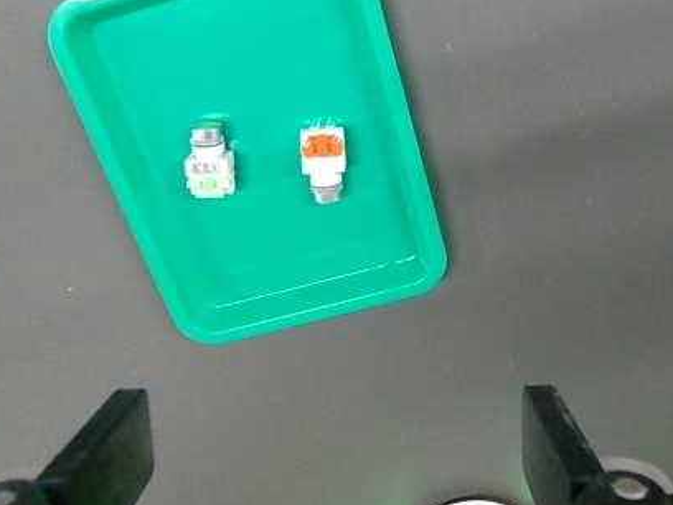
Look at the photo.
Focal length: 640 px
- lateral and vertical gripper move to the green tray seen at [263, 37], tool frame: left by 0.09 m, up by 0.16 m
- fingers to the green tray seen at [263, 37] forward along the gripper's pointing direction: 0.39 m
